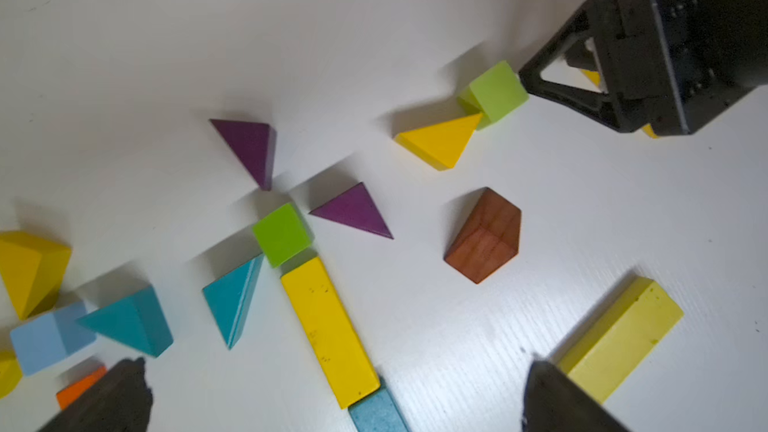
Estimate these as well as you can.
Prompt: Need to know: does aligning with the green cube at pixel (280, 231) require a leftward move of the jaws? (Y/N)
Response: Y

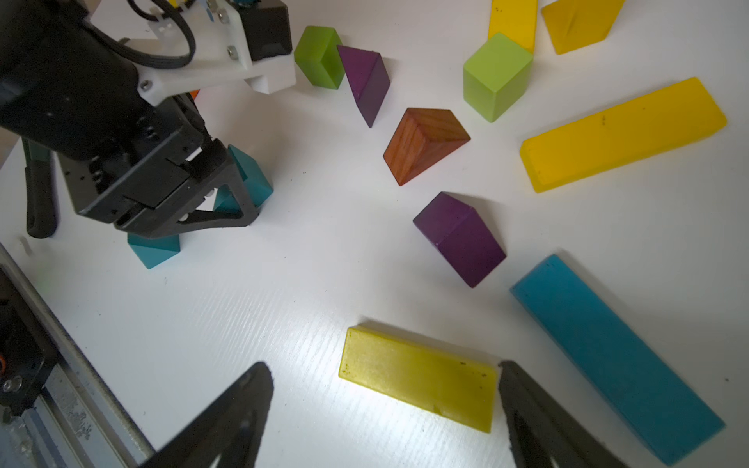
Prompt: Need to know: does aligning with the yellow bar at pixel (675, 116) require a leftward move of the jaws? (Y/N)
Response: N

